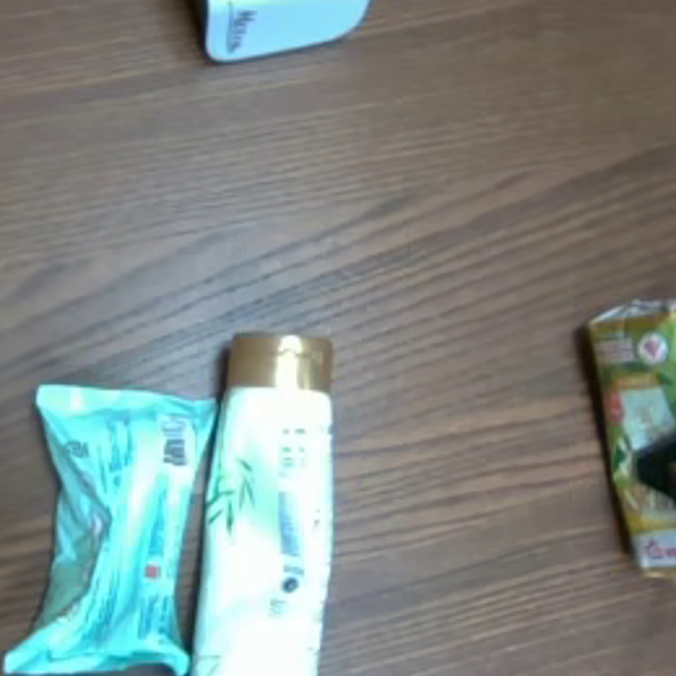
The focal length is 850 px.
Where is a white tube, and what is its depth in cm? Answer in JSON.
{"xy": [274, 477], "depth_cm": 36.9}
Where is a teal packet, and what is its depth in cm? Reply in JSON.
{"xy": [123, 435], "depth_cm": 38.1}
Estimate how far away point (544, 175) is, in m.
0.472
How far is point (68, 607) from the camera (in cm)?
36.3
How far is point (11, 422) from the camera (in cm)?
40.3
